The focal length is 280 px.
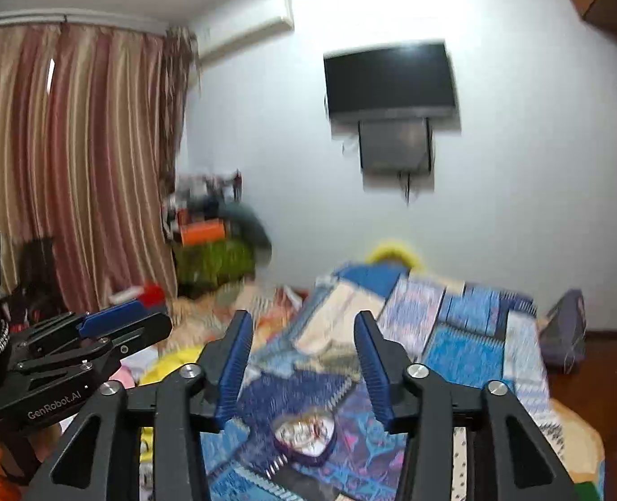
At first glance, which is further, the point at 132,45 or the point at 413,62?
the point at 132,45

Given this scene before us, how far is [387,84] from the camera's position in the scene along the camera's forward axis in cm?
127.5

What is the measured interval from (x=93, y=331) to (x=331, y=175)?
161.7 cm

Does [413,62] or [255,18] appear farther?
[255,18]

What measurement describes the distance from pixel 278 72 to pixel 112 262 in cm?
171.7

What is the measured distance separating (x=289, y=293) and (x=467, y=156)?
116.8 cm

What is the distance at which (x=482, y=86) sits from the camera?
1.08 metres

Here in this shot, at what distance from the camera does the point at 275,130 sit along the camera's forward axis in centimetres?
173.7

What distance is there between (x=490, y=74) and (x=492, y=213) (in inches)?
30.91

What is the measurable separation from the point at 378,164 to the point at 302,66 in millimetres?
850

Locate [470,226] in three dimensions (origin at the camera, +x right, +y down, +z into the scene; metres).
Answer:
(0.896, -0.133, 1.340)

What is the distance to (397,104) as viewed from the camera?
1.29m

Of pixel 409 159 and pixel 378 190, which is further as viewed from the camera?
pixel 378 190

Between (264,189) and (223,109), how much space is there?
0.76 m

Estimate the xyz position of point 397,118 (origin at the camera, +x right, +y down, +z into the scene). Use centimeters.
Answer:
(48.2, -70.3, 130.8)

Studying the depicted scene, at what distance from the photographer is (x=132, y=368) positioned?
2.292 ft

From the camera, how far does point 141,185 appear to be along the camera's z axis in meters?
1.69

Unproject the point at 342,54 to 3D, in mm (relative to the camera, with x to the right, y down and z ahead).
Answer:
(210, -1148, 1324)

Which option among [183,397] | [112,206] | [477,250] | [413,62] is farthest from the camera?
[112,206]

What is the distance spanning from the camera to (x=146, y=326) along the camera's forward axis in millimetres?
141

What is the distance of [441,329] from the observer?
703 mm

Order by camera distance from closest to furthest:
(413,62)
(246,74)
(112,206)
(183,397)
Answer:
(183,397) → (413,62) → (112,206) → (246,74)

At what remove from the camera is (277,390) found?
0.49m
